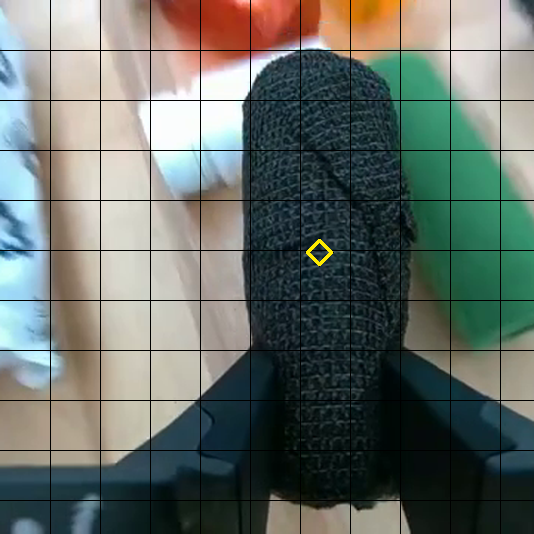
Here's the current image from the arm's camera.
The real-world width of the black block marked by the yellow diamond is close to 36 millimetres.
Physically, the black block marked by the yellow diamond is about 99 millimetres in length.
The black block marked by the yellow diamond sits 98 millimetres from the camera.
